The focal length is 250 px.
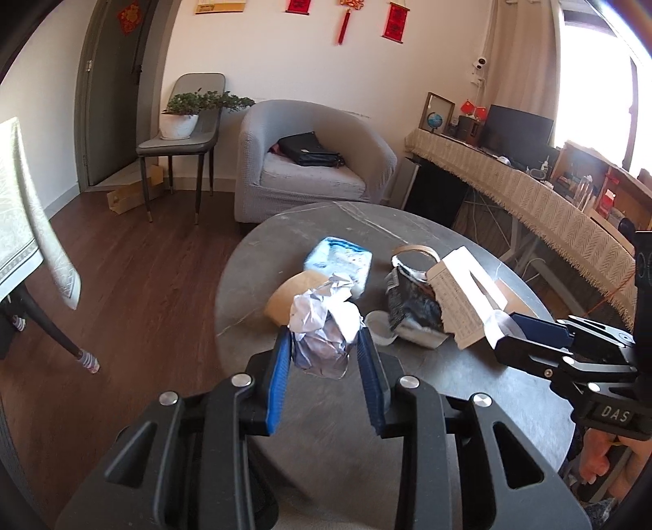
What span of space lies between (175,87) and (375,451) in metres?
1.77

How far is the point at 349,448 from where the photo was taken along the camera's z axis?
12.4cm

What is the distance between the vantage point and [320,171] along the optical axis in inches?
42.87

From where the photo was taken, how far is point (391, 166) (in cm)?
102.9

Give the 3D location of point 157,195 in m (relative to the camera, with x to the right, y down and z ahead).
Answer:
(-1.109, -0.497, 1.352)

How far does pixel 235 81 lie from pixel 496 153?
174.4 centimetres

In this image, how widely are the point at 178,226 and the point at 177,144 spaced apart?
43.4cm

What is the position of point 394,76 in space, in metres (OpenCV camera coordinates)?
(0.460, -1.270, 1.232)

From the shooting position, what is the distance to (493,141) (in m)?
1.27

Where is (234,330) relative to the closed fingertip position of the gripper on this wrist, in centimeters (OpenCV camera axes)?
(-6.7, 1.0, 4.6)

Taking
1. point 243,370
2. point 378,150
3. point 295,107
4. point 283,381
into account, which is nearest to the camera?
point 283,381

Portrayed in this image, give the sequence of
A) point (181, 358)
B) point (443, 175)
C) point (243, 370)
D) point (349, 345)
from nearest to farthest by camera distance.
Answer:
point (349, 345) < point (243, 370) < point (181, 358) < point (443, 175)

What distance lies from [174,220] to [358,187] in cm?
99.3

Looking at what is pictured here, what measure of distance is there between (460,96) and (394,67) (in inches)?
22.23

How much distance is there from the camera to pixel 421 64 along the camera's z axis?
1.17 meters

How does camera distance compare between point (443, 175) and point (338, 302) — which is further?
point (443, 175)

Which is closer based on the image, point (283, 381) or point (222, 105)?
point (283, 381)

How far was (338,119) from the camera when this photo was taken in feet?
4.18

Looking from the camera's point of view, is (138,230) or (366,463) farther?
(138,230)

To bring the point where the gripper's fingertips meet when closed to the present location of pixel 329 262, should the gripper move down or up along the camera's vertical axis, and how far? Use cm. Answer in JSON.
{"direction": "up", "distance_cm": 4.2}

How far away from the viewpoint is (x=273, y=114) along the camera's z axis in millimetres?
1139

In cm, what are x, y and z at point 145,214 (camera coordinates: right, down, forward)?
(-105.8, -32.8, 118.6)

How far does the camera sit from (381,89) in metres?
1.29

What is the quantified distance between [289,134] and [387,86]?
747 mm

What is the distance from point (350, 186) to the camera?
42.44 inches

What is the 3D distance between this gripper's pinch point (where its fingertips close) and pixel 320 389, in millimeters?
51

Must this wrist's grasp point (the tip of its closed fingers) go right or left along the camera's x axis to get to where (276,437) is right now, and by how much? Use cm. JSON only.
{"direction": "left", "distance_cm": 2.8}
